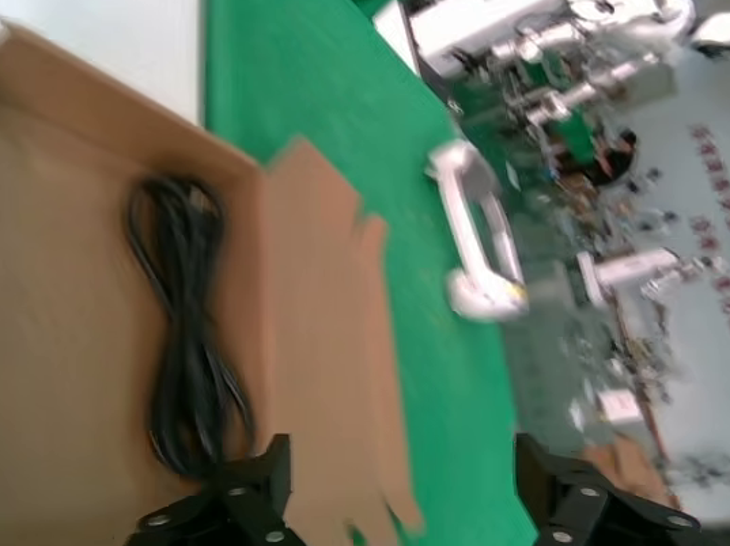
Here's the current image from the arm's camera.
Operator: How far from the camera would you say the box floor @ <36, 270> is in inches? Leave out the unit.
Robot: 10.9
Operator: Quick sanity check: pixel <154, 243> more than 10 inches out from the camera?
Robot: yes
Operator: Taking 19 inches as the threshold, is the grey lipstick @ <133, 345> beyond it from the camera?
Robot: not found
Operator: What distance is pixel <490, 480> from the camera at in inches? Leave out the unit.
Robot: 25.8
